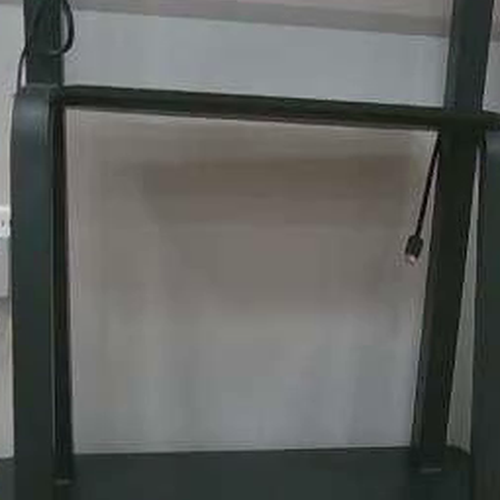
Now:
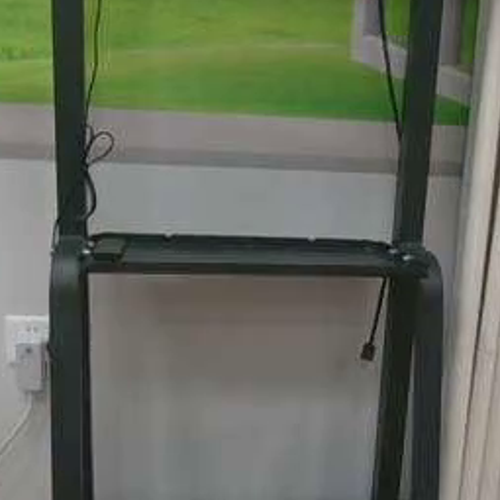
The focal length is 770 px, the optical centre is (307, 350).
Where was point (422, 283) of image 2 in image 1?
[488, 141]
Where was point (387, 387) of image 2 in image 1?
[434, 291]
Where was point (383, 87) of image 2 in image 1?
out of view
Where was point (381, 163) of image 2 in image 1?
[429, 23]
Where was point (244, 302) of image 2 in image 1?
[259, 193]
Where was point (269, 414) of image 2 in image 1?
[288, 335]
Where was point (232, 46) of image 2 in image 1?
out of view
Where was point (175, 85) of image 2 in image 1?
out of view
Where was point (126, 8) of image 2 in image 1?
out of view
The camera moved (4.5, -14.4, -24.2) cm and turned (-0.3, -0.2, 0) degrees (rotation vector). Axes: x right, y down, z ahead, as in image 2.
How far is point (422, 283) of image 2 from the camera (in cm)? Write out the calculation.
Same point in image 1: (488, 141)
Lens distortion: small
Corrected for the turn = (488, 141) rotated by (0.3, 0.2, 0) degrees = (491, 136)
Parallax in y = 136 - 283 = -147 px
Pixels from centre = 136 - 350 = -214 px
Depth = (focal length × move down - pixels from centre × move ahead) / parallax = (770 × (-14.4) - (-214) × (-24.2)) / (-147) = (-11088 - 5178.8) / (-147) = -16266.8 / (-147) = 110.7 cm
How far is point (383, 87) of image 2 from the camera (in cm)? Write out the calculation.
Same point in image 1: out of view, so can't triangulate
Depth by eye ≈ 125.2 cm
